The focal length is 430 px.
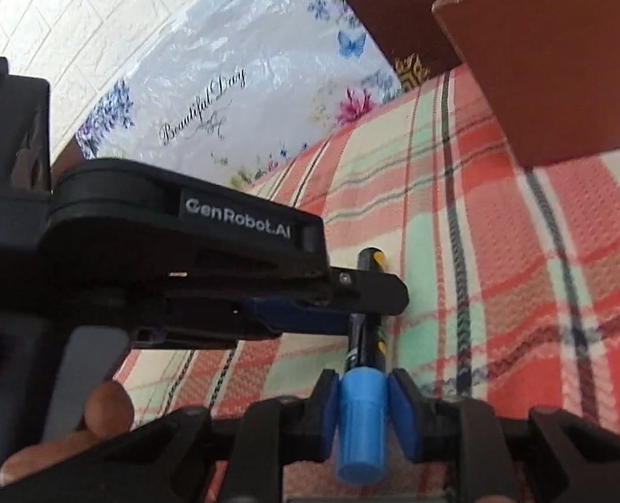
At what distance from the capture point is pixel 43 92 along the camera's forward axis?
13.0 cm

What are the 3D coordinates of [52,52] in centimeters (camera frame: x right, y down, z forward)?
(-43.3, -32.8, 55.8)

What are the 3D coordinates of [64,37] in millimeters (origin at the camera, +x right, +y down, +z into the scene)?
(-400, -340, 539)

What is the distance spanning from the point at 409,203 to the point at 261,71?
1.051 ft

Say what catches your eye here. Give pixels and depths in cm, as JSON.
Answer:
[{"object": "plaid blanket", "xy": [617, 286], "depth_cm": 12.4}, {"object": "marker", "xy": [367, 338], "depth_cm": 15.0}, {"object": "flowered plastic sheet", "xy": [242, 78], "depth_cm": 50.3}]

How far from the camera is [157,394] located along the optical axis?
28.6 centimetres

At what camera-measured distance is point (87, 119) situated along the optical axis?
604 millimetres

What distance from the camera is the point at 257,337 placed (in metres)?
0.196

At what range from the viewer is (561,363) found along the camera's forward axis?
0.118 meters

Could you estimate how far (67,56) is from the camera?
0.558m

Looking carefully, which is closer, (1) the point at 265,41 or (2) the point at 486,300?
(2) the point at 486,300

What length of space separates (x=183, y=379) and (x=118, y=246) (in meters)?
0.197

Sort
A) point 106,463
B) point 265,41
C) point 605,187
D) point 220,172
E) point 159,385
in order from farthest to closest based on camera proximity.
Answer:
1. point 220,172
2. point 265,41
3. point 159,385
4. point 605,187
5. point 106,463

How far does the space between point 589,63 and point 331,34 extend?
0.350 metres

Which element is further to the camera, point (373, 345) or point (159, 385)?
point (159, 385)

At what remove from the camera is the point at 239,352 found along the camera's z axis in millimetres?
257

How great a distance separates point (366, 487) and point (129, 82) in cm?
59.3

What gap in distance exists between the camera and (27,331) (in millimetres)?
106
